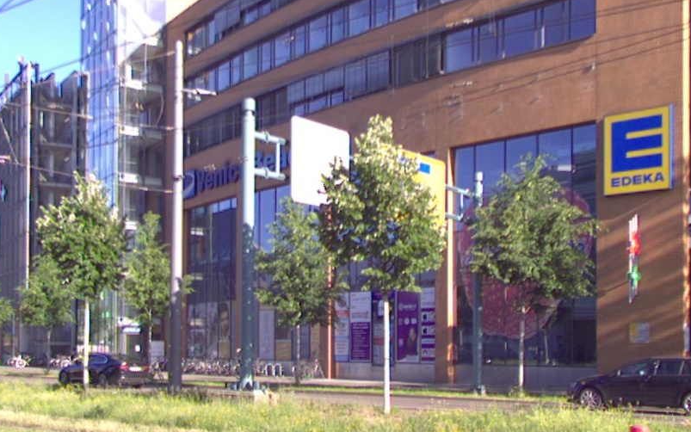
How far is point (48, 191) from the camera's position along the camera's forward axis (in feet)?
223

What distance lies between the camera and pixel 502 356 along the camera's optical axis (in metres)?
40.4

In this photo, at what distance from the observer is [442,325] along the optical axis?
38.7 metres

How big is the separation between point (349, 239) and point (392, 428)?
431cm

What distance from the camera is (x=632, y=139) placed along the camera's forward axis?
34.0 meters

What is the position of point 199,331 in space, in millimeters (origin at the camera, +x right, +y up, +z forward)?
(-9362, -7137, 53875)

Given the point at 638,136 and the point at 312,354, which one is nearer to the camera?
the point at 638,136

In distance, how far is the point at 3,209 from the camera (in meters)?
76.1

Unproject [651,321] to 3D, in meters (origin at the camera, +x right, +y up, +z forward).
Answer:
(11.48, -3.91, 32.81)

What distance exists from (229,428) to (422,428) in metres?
4.10

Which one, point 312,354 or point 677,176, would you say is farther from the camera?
point 312,354

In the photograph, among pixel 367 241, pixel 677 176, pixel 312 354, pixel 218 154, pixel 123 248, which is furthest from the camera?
pixel 218 154

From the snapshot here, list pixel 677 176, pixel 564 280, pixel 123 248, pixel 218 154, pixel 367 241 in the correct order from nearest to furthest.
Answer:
pixel 367 241
pixel 123 248
pixel 564 280
pixel 677 176
pixel 218 154

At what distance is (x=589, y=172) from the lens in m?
39.3

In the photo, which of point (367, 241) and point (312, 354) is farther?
point (312, 354)

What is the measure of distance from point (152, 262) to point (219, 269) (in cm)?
1077

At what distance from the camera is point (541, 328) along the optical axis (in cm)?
3588

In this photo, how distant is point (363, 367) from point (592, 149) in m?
14.8

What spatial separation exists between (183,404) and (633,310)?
19283 mm

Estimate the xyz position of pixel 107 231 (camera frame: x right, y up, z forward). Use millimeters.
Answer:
(-6976, -442, 24903)

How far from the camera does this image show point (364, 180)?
18.3m

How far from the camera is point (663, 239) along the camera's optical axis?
3293cm

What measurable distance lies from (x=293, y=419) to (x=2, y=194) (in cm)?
6190
